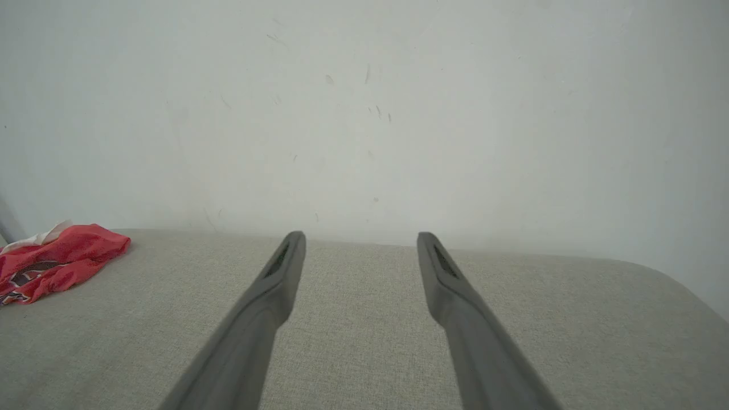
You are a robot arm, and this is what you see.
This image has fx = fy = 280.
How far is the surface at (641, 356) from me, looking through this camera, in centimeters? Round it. approximately 26 centimetres
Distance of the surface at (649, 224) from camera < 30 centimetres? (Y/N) N
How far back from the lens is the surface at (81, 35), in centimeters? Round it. approximately 50 centimetres
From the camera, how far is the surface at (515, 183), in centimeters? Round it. approximately 48 centimetres
